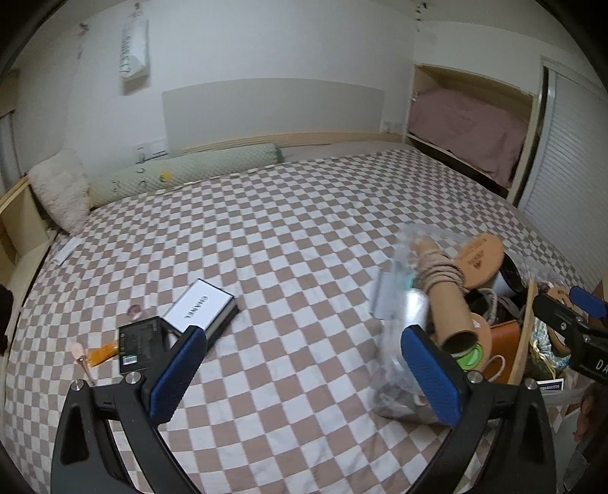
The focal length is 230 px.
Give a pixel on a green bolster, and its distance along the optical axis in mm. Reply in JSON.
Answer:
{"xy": [182, 174], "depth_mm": 824}

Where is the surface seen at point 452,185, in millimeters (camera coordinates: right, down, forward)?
(713, -353, 892)

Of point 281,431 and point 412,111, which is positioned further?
point 412,111

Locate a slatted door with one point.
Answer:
(569, 182)

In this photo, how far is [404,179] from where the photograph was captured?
2.965ft

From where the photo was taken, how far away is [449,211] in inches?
29.11

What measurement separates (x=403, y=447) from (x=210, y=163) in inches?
41.83

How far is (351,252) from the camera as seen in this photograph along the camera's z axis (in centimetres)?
56.5

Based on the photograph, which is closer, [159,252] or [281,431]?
[281,431]

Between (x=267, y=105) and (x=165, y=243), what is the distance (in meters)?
0.779

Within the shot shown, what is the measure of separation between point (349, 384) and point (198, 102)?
111.1 centimetres

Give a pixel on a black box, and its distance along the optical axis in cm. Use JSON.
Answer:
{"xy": [138, 344], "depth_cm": 31.6}

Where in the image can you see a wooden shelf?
(15, 225)

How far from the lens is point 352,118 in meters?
1.109

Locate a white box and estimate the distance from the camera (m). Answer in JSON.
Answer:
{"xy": [200, 306], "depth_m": 0.382}

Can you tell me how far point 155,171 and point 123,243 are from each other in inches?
15.54

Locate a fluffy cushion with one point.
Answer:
[61, 189]

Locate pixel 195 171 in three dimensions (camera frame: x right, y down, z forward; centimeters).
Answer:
(-43.4, -36.5, 84.0)

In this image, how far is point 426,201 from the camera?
0.778 metres

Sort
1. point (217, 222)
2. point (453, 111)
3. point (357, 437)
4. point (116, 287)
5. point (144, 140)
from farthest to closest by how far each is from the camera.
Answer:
1. point (453, 111)
2. point (144, 140)
3. point (217, 222)
4. point (116, 287)
5. point (357, 437)

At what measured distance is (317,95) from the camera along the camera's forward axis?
95.1cm

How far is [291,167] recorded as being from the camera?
3.120ft

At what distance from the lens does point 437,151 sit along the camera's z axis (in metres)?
1.167
